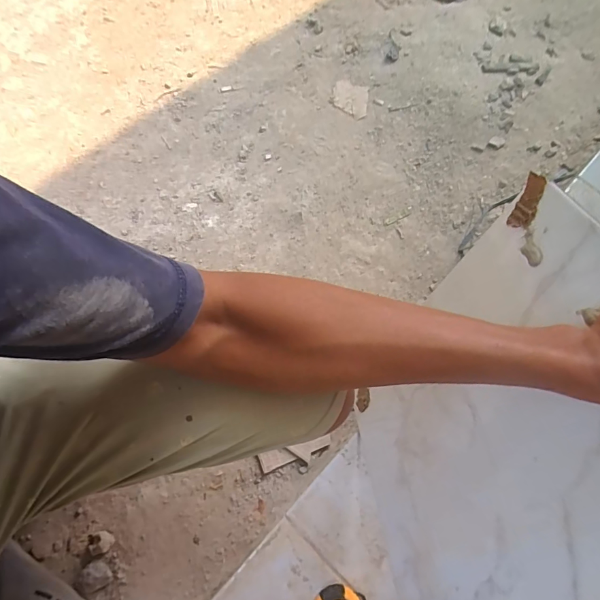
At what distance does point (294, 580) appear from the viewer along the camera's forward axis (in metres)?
0.531

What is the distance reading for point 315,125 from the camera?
0.875 meters

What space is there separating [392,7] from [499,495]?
1212 millimetres

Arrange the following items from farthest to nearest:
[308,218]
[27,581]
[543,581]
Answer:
[308,218] → [27,581] → [543,581]

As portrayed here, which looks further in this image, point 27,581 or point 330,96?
point 330,96

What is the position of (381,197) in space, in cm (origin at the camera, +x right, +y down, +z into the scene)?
(17.1, -21.4, 82.4)

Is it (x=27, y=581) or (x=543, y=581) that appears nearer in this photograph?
(x=543, y=581)

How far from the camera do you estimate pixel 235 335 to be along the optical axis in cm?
26.5

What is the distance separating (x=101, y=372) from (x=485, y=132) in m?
0.913

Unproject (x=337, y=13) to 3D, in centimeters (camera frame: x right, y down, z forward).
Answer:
(10.0, -75.4, 104.1)

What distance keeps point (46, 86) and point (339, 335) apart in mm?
1008

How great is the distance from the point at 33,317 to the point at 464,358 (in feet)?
0.803

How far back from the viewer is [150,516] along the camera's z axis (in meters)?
0.585

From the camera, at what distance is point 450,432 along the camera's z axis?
43.3 centimetres

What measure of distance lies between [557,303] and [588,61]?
106.0 cm

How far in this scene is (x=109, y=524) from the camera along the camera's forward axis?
0.583m

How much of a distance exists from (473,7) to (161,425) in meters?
1.317

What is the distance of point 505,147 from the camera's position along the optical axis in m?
0.868

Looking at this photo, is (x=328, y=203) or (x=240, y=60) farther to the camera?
(x=240, y=60)

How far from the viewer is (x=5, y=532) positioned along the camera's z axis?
1.182 ft

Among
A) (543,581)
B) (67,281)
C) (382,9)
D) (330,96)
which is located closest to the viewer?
(67,281)

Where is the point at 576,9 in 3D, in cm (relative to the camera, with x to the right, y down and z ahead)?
(78.4, -82.4, 112.0)

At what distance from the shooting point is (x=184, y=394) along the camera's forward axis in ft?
1.031
